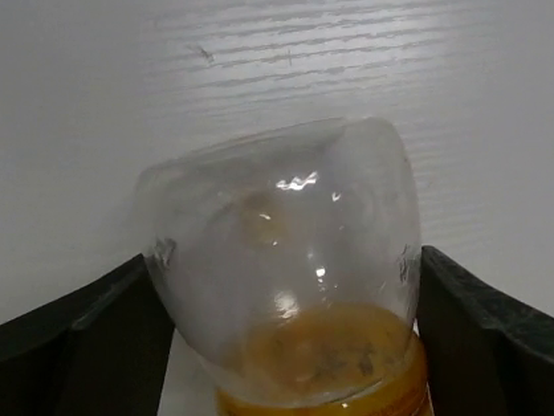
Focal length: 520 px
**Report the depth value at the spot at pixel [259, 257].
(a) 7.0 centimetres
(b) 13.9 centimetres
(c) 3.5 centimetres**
b

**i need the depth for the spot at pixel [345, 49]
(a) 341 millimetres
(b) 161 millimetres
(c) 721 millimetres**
b

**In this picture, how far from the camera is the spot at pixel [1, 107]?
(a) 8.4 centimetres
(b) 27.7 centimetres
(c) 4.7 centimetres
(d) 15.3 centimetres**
d

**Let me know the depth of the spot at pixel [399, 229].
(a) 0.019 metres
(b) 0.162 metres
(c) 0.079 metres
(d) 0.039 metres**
b

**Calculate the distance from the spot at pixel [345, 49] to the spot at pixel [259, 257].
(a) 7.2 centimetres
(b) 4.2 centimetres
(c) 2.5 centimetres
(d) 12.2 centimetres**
a

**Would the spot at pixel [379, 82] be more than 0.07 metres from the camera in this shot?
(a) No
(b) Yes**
b

